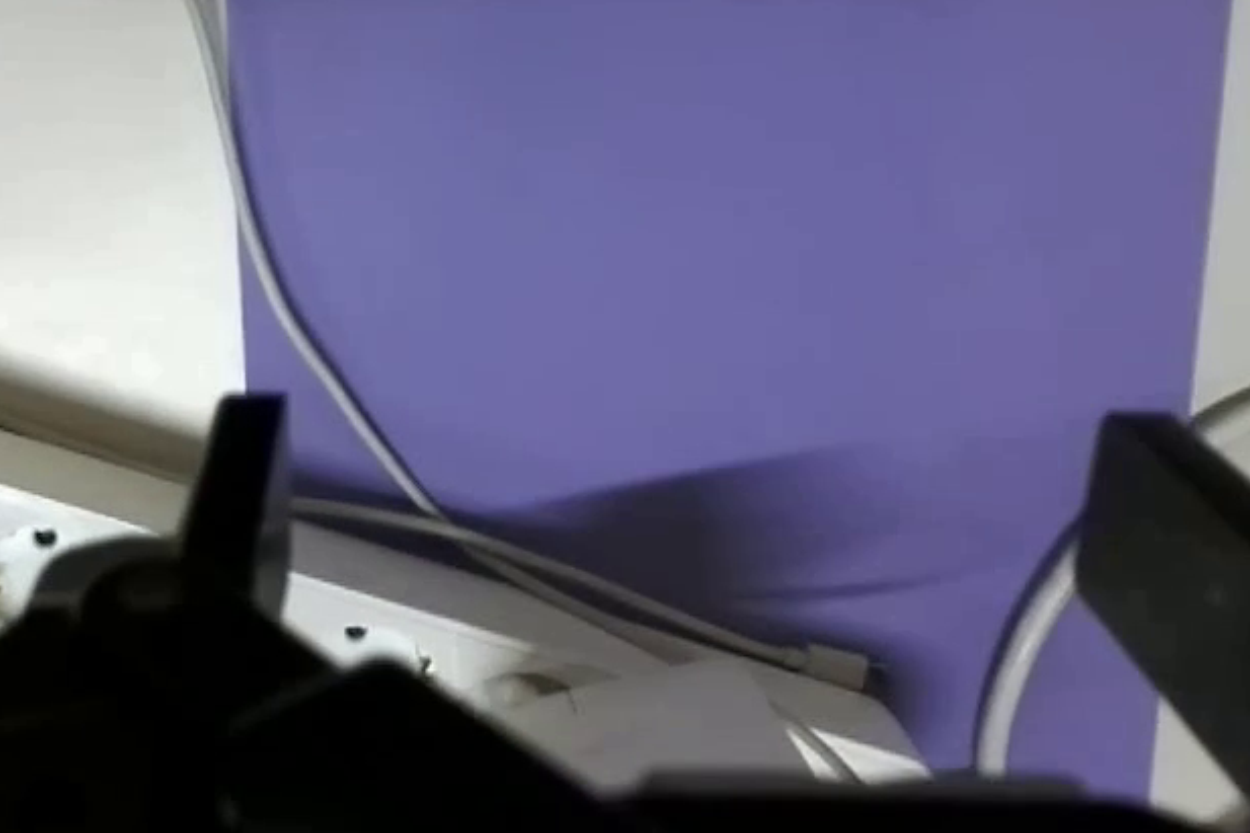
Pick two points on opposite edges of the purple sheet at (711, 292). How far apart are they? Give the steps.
True size ≈ 24.8 cm
Edges: (284, 292), (1202, 292)
Apparent size = 1202 − 284 = 918 px
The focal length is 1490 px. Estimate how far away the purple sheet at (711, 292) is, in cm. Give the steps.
Depth = focal length × true size ÷ apparent size = 1490 × 24.8 ÷ 918 = 40.3 cm
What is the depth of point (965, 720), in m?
0.430
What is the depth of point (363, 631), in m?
0.373
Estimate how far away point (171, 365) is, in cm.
39.5
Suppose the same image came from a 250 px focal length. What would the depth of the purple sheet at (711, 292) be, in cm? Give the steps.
Depth = focal length × true size ÷ apparent size = 250 × 24.8 ÷ 918 = 6.8 cm
